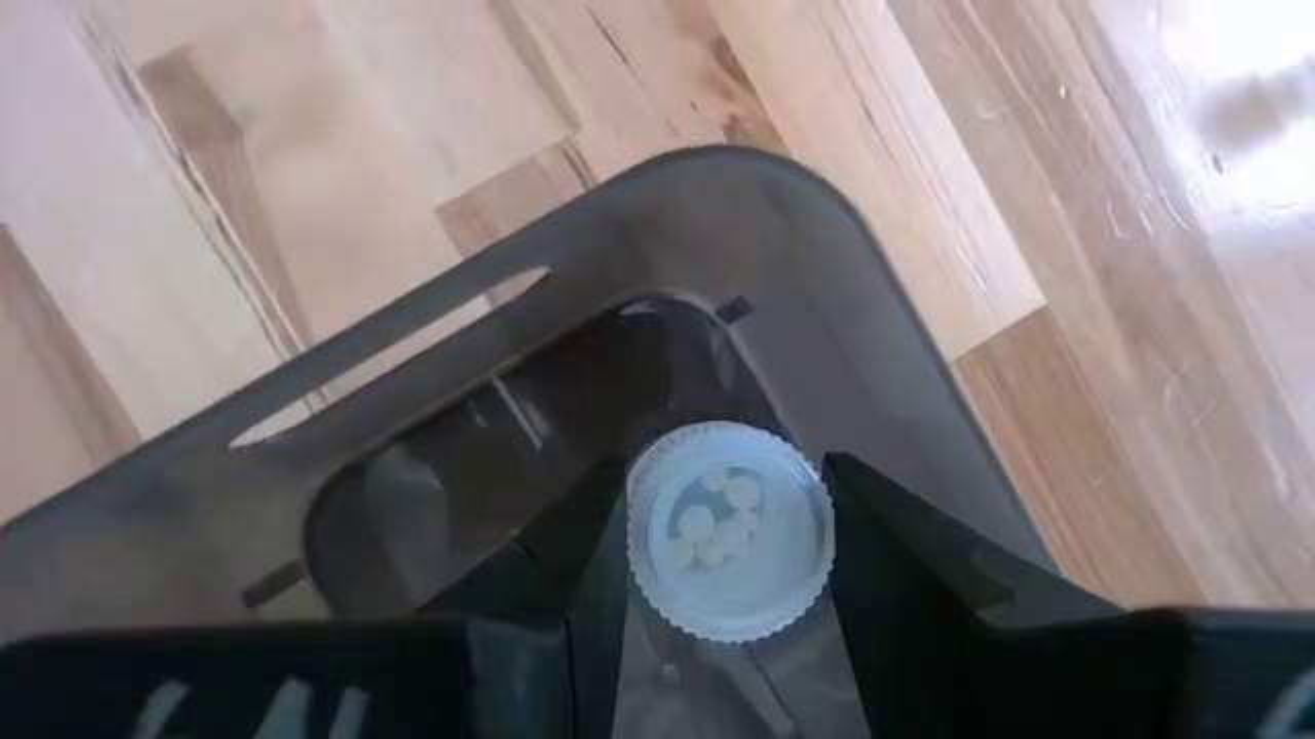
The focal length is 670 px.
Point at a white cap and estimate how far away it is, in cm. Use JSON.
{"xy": [732, 520], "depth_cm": 9.4}
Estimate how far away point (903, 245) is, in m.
0.18
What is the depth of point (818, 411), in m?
0.17
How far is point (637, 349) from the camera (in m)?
0.17
